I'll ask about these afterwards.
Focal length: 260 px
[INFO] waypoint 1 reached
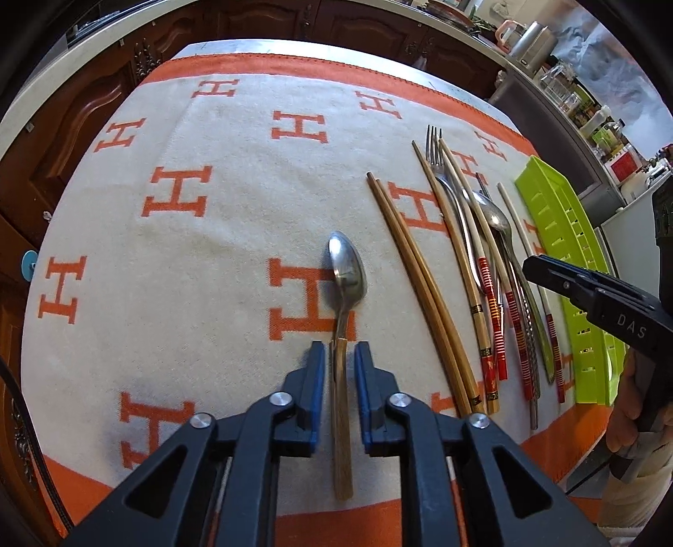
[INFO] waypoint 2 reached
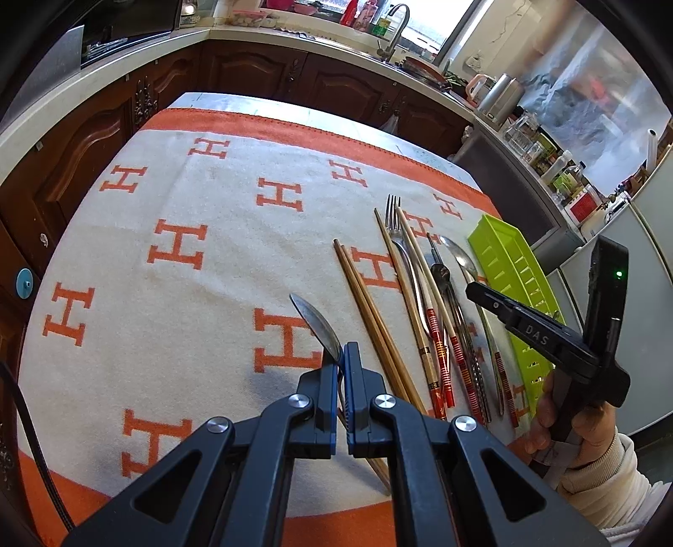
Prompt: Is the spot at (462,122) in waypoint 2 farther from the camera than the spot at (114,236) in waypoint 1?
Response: yes

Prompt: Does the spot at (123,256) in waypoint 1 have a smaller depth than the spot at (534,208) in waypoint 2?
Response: yes

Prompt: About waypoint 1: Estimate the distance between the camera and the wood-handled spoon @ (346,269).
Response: 13.8 cm

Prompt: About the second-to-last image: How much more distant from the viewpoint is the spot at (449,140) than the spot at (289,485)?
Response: 13.9 cm

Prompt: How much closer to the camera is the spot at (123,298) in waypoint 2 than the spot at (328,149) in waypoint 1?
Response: 4.6 cm

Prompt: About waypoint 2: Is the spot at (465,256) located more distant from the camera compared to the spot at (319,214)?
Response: yes

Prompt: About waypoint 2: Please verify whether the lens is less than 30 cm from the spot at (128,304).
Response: yes

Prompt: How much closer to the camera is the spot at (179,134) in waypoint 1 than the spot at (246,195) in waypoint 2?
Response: 7.0 cm

